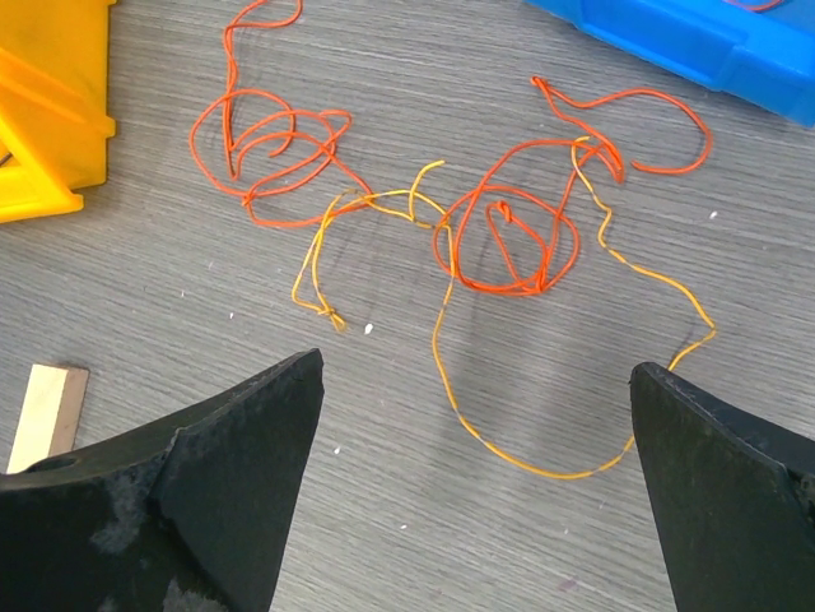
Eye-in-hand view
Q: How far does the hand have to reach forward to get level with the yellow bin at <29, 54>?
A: The yellow bin at <29, 54> is 20.2 centimetres ahead.
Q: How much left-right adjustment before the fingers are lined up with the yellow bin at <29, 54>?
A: Roughly 23.6 centimetres left for the yellow bin at <29, 54>.
